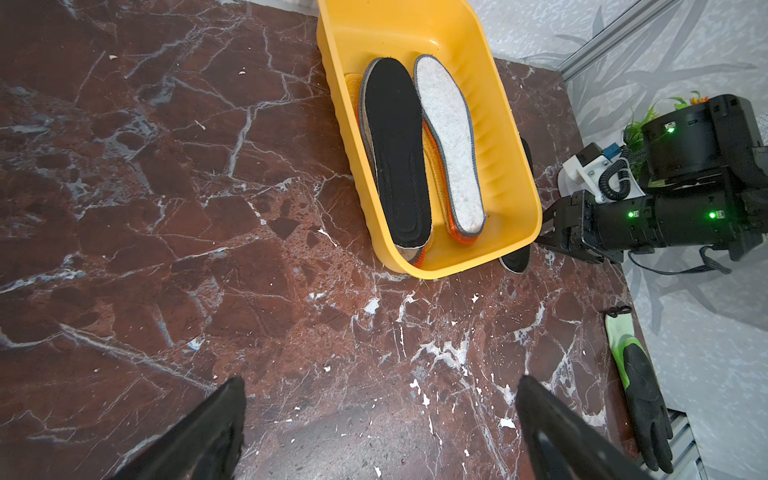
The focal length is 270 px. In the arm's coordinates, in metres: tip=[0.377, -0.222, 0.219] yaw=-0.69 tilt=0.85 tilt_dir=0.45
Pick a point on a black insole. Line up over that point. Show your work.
Black insole: pixel (394, 157)
Going straight down, the gripper lands at: (297, 346)
Error right in the image ≈ 0.090 m
Error up in the image ≈ 0.199 m
Image right, in the arm's axes = (cos(yaw), sin(yaw)) = (cos(-0.69), sin(-0.69)) = (0.771, -0.637)
Image up, in the arm's axes = (-sin(yaw), cos(yaw)) = (0.637, 0.771)
Move = error right × image right + error up × image up = 0.090 × (0.771, -0.637) + 0.199 × (0.637, 0.771) = (0.196, 0.096) m
New position = tip + move = (0.377, -0.222) + (0.196, 0.096) = (0.573, -0.126) m
Length of the move = √(0.196² + 0.096²) = 0.218 m
Already lined up (within 0.02 m)? 0.218 ≥ 0.02, so no
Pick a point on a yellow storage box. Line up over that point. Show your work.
Yellow storage box: pixel (496, 137)
Going straight down, the gripper lands at: (297, 346)
Error right in the image ≈ 0.259 m
Error up in the image ≈ 0.268 m
Image right, in the arm's axes = (cos(yaw), sin(yaw)) = (cos(-0.69), sin(-0.69)) = (0.771, -0.637)
Image up, in the arm's axes = (-sin(yaw), cos(yaw)) = (0.637, 0.771)
Move = error right × image right + error up × image up = 0.259 × (0.771, -0.637) + 0.268 × (0.637, 0.771) = (0.370, 0.042) m
New position = tip + move = (0.377, -0.222) + (0.370, 0.042) = (0.747, -0.180) m
Length of the move = √(0.370² + 0.042²) = 0.372 m
Already lined up (within 0.02 m)? 0.372 ≥ 0.02, so no
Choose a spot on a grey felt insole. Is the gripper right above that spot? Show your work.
Grey felt insole: pixel (451, 141)
Going straight down, the gripper lands at: (297, 346)
Error right in the image ≈ 0.182 m
Error up in the image ≈ 0.248 m
Image right, in the arm's axes = (cos(yaw), sin(yaw)) = (cos(-0.69), sin(-0.69)) = (0.771, -0.637)
Image up, in the arm's axes = (-sin(yaw), cos(yaw)) = (0.637, 0.771)
Move = error right × image right + error up × image up = 0.182 × (0.771, -0.637) + 0.248 × (0.637, 0.771) = (0.298, 0.075) m
New position = tip + move = (0.377, -0.222) + (0.298, 0.075) = (0.675, -0.147) m
Length of the move = √(0.298² + 0.075²) = 0.307 m
Lined up (within 0.02 m)? 0.307 ≥ 0.02, so no
